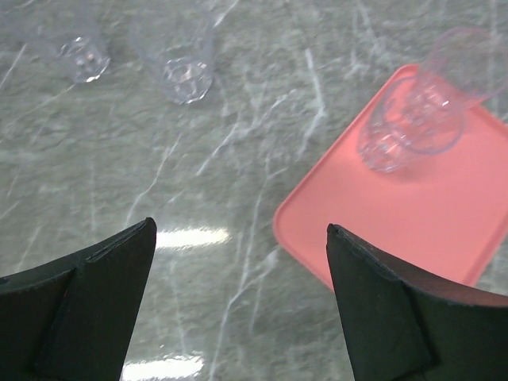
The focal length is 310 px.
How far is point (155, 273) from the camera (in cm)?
34.0
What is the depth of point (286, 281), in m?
0.34
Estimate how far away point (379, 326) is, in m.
0.09
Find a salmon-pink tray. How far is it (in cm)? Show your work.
Position in the image: (436, 212)
Edge pixels: (338, 138), (486, 265)
Span in the image = √((486 - 338)² + (265 - 138)²) = 195 px
Real span ≈ 22.4 cm
Distance from the camera = focal length · real span / span in the image = 310 · 22.4 / 195 = 35.6 cm
